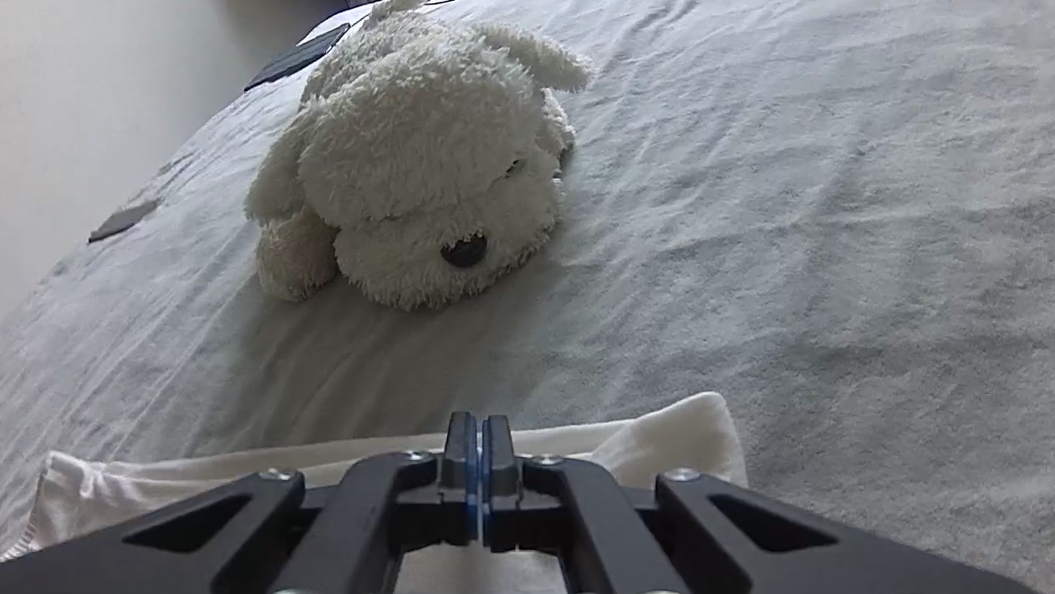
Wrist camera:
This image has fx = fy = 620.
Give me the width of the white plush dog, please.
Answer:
approx. 0.140 m
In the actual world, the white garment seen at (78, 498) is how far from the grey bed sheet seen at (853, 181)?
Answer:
approx. 0.412 m
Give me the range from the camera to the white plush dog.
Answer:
approx. 0.265 m
